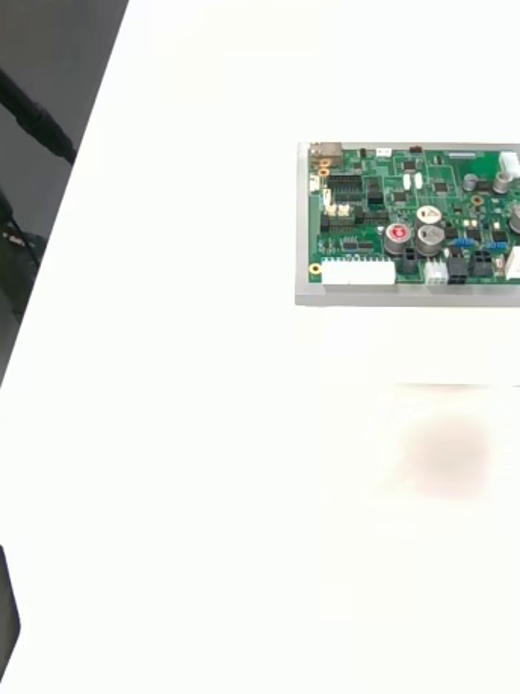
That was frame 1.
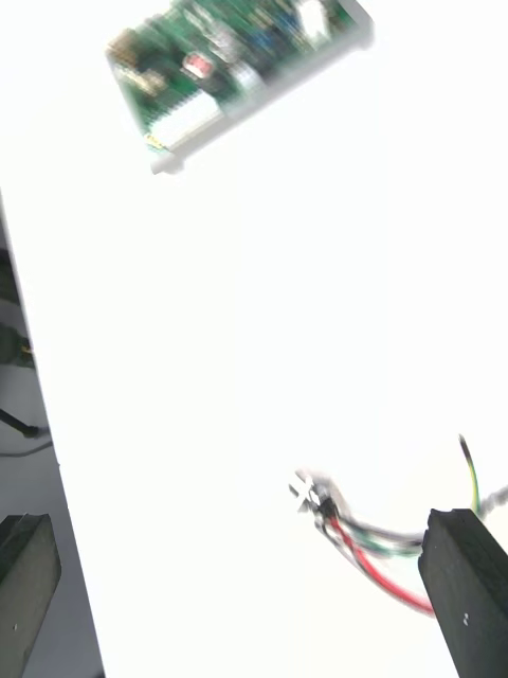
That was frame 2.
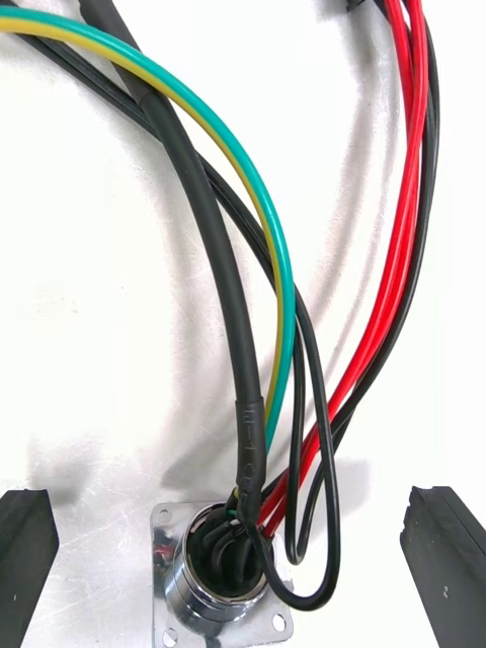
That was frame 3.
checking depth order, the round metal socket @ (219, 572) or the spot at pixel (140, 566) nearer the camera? the round metal socket @ (219, 572)
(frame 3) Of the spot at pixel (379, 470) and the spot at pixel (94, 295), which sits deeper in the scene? the spot at pixel (379, 470)
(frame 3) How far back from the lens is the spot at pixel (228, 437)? 0.112 meters
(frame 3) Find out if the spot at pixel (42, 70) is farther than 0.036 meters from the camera yep
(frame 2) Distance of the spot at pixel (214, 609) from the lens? 0.367 meters
